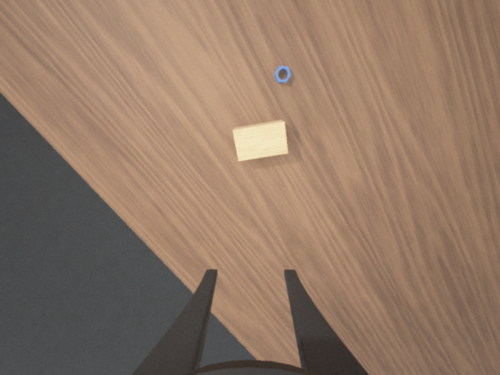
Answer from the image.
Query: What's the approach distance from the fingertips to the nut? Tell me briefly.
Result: 11.1 centimetres ahead.
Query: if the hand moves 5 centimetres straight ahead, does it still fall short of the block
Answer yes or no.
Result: yes
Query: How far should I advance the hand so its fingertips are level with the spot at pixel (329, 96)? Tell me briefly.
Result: Roughly 11.8 centimetres ahead of the tips.
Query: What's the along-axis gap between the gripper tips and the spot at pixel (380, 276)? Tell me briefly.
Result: Roughly 12.1 centimetres ahead of the tips.
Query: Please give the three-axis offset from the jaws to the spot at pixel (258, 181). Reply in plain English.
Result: 0.9 centimetres to the right, 1.9 centimetres up and 11.9 centimetres forward, gripper frame.
